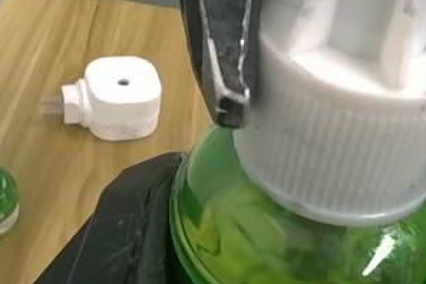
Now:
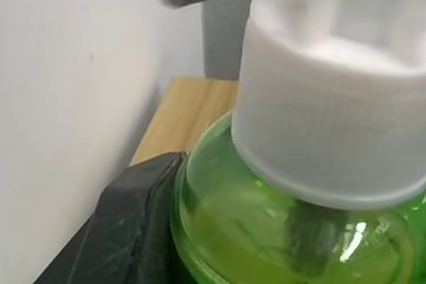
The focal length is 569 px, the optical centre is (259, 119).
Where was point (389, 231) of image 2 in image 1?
moved
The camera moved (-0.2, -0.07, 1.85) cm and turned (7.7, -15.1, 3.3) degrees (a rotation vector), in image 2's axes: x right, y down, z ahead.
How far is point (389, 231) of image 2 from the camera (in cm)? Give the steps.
In image 1: it moved, so can't triangulate
Depth by eye ≈ 6.7 cm
